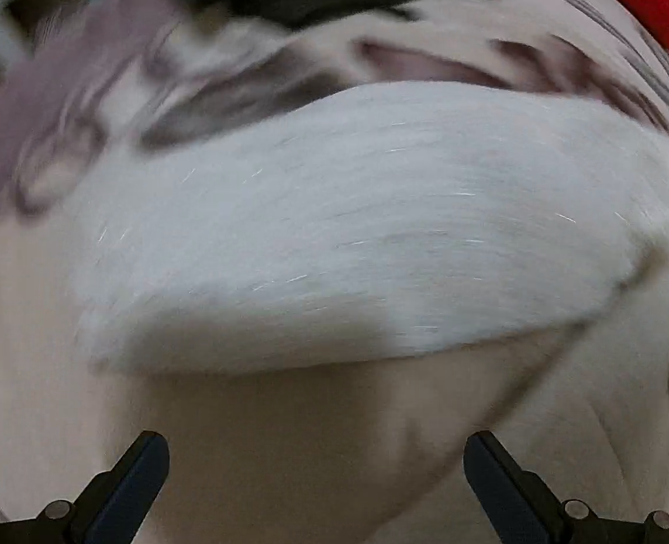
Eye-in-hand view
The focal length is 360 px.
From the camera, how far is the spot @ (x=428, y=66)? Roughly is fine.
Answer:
Roughly 0.20 meters.
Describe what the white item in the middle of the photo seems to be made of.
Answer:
It seems to be made of soft, fuzzy fabric with shiny threads.
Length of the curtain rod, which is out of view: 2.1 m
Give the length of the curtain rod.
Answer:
2.1 m
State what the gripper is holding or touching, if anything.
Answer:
Nothing; its jaws are open
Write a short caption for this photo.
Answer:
Open gripper above a fuzzy white cloth
